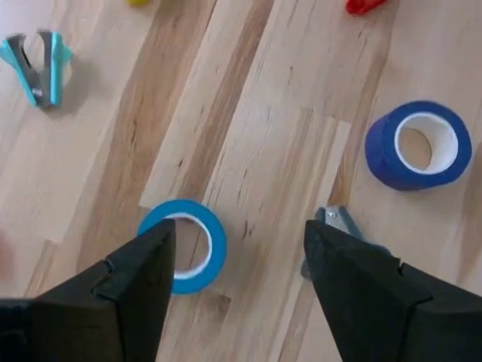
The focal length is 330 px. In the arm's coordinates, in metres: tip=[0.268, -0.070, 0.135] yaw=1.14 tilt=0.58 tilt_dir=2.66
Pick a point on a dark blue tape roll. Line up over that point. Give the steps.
Dark blue tape roll: pixel (419, 144)
Where the gripper would land: (222, 250)
Offset right in the picture: about 0.151 m
Offset up in the picture: about 0.078 m
Picture right, in the arm's axes = (cos(yaw), sin(yaw)) = (cos(1.14), sin(1.14)) = (0.418, 0.909)
Picture up, in the arm's axes = (-sin(yaw), cos(yaw)) = (-0.909, 0.418)
Move = offset right * picture right + offset up * picture up = 0.151 * (0.418, 0.909) + 0.078 * (-0.909, 0.418) = (-0.008, 0.170) m
Target = tip + move = (0.268, -0.070) + (-0.008, 0.170) = (0.260, 0.100) m
Distance to move = sqrt((-0.008)^2 + 0.170^2) = 0.170 m
Already lined up (within 0.02 m)? 0.170 >= 0.02, so no
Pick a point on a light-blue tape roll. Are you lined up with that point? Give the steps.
Light-blue tape roll: pixel (183, 244)
Where the gripper would land: (222, 250)
Offset right in the picture: about -0.028 m
Offset up in the picture: about 0.005 m
Picture right, in the arm's axes = (cos(yaw), sin(yaw)) = (cos(1.14), sin(1.14)) = (0.418, 0.909)
Picture up, in the arm's axes = (-sin(yaw), cos(yaw)) = (-0.909, 0.418)
Move = offset right * picture right + offset up * picture up = -0.028 * (0.418, 0.909) + 0.005 * (-0.909, 0.418) = (-0.016, -0.023) m
Target = tip + move = (0.268, -0.070) + (-0.016, -0.023) = (0.252, -0.093) m
Distance to move = sqrt((-0.016)^2 + (-0.023)^2) = 0.028 m
Lined up (within 0.02 m)? 0.028 >= 0.02, so no
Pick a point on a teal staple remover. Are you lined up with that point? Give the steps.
Teal staple remover: pixel (43, 86)
Where the gripper would land: (222, 250)
Offset right in the picture: about -0.135 m
Offset up in the picture: about 0.122 m
Picture right, in the arm's axes = (cos(yaw), sin(yaw)) = (cos(1.14), sin(1.14)) = (0.418, 0.909)
Picture up, in the arm's axes = (-sin(yaw), cos(yaw)) = (-0.909, 0.418)
Move = offset right * picture right + offset up * picture up = -0.135 * (0.418, 0.909) + 0.122 * (-0.909, 0.418) = (-0.167, -0.072) m
Target = tip + move = (0.268, -0.070) + (-0.167, -0.072) = (0.101, -0.142) m
Distance to move = sqrt((-0.167)^2 + (-0.072)^2) = 0.182 m
Lined up (within 0.02 m)? 0.182 >= 0.02, so no
